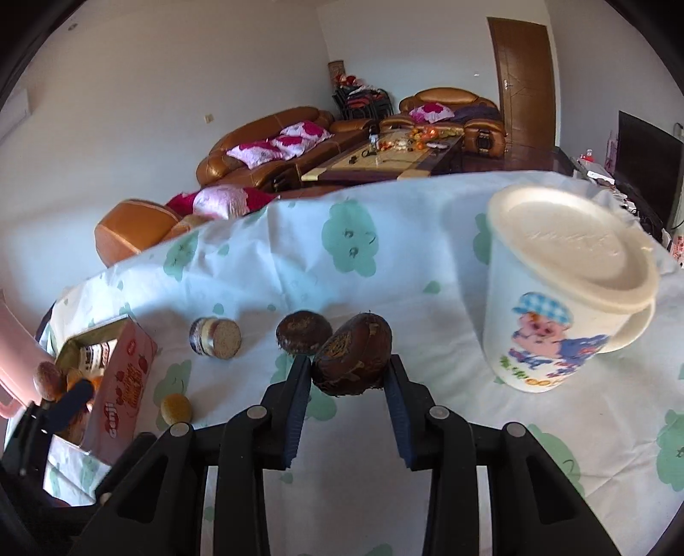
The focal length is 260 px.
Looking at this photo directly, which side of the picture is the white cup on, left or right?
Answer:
right
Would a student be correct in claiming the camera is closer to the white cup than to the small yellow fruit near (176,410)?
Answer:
yes
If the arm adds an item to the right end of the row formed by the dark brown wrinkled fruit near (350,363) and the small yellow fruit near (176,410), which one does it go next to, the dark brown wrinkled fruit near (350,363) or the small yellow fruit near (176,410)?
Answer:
the dark brown wrinkled fruit
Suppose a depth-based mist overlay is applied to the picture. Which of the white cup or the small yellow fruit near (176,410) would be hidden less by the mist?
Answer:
the white cup
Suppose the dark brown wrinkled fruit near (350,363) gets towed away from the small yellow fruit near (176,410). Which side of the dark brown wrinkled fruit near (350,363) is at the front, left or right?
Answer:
right
